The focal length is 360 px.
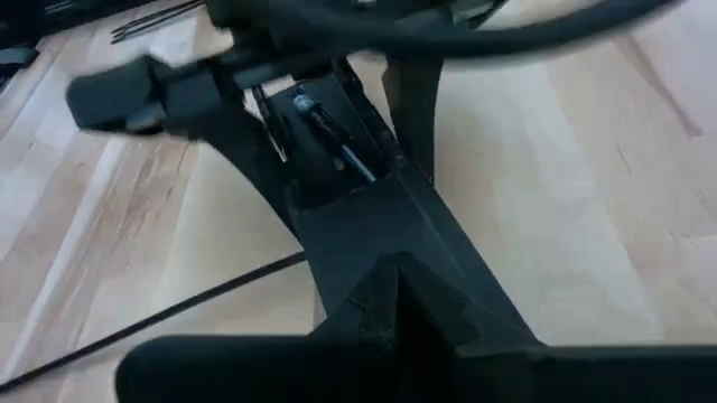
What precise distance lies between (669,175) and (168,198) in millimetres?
255

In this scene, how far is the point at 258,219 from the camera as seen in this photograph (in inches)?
7.70

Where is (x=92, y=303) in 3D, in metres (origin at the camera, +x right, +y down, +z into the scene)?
(-0.146, 0.055, 0.195)

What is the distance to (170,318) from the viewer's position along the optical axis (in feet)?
0.58

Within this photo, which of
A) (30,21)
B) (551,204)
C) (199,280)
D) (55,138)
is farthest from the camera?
(30,21)

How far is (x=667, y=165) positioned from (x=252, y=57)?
181 mm

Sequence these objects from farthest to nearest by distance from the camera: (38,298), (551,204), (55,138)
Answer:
(55,138) > (38,298) > (551,204)

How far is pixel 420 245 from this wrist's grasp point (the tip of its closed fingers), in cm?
3.4

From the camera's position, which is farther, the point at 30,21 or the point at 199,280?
the point at 30,21

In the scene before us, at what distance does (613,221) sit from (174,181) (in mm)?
235

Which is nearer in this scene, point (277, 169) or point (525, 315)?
point (525, 315)

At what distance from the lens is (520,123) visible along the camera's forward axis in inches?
7.11

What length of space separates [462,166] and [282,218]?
9.0 centimetres

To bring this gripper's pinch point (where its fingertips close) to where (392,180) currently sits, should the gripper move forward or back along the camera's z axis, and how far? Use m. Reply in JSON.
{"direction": "forward", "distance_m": 0.050}

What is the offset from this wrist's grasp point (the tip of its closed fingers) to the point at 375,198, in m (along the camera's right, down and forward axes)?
(-0.004, -0.021, 0.047)

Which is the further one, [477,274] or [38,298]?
[38,298]

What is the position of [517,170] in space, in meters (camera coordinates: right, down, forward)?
(0.073, -0.015, 0.168)

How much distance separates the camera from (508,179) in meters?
0.17

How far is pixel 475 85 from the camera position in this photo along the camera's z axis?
20.1 cm

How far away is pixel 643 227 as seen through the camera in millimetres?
140

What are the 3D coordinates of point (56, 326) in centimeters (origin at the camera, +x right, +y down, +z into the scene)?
(-16.4, 6.6, 19.4)

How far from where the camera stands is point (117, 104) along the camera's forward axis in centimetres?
14.2

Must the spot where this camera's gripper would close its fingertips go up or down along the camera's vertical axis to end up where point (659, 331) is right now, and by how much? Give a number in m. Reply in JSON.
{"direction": "down", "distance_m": 0.025}

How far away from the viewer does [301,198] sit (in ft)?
0.54

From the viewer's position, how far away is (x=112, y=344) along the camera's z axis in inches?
7.05

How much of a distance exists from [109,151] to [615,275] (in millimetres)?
313

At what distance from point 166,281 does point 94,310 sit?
0.04 meters
